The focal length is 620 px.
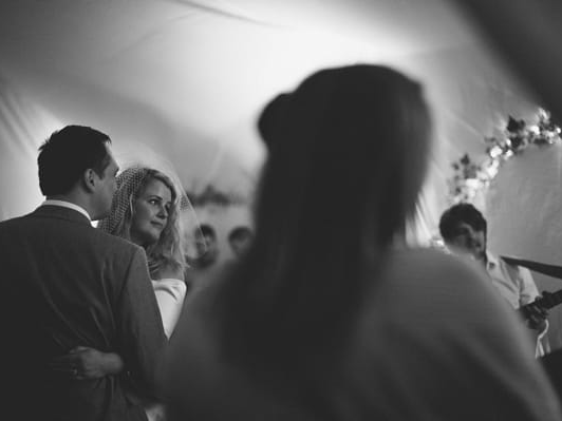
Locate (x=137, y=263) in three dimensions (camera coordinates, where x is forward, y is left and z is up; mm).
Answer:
(1418, 325, -120)

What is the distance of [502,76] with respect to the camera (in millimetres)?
3574

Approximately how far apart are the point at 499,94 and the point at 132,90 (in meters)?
2.31

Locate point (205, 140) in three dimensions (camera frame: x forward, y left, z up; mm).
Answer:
(4559, 553, 511)

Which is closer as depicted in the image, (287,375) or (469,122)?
(287,375)

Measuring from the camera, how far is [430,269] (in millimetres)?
551

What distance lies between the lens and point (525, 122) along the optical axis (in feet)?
11.7

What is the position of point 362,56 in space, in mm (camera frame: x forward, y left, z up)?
(3817, -505, 951)

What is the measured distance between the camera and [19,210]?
162 inches

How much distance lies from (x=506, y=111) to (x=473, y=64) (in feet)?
1.11

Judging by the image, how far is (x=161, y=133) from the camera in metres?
4.40

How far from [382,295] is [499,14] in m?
0.26

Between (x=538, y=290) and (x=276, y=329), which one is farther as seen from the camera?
(x=538, y=290)

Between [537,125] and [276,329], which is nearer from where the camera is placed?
[276,329]

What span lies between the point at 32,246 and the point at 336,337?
1053 mm

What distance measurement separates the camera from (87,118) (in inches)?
168

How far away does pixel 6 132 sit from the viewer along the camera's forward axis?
13.4ft

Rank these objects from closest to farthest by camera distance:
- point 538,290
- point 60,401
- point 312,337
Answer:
point 312,337, point 60,401, point 538,290

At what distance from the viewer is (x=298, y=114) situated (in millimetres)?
615

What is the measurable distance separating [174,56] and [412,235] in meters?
3.50

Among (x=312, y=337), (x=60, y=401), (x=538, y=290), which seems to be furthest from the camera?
(x=538, y=290)

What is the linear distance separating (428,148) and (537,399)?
25 centimetres

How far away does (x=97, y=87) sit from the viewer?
4041 mm
